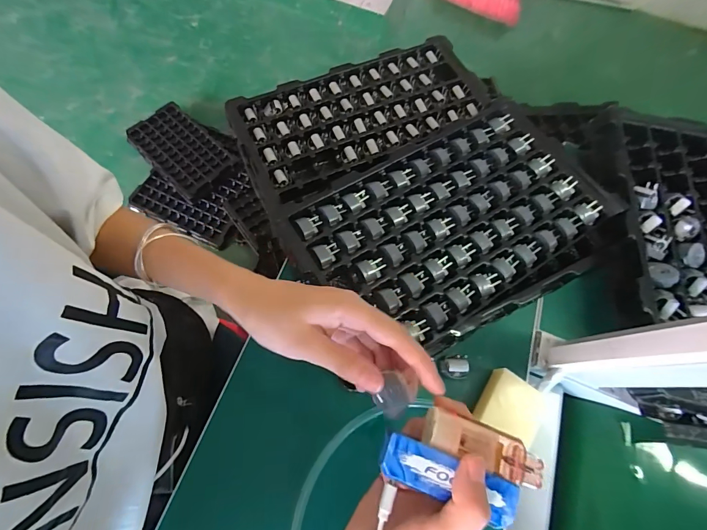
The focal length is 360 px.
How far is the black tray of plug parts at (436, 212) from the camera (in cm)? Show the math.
Opposite edges: (313, 274), (557, 140)
Actual size ≈ 31.7 cm
Size in the image = √((557 − 313)² + (274 − 140)²) = 278 px
Depth = focal length × actual size / size in the image = 360 × 31.7 / 278 = 41.1 cm
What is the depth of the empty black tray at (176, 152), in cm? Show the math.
Opposite edges: (152, 114), (222, 181)
Actual size ≈ 35.1 cm
Size in the image = √((222 − 152)² + (181 − 114)²) = 97 px
Depth = focal length × actual size / size in the image = 360 × 35.1 / 97 = 130.3 cm
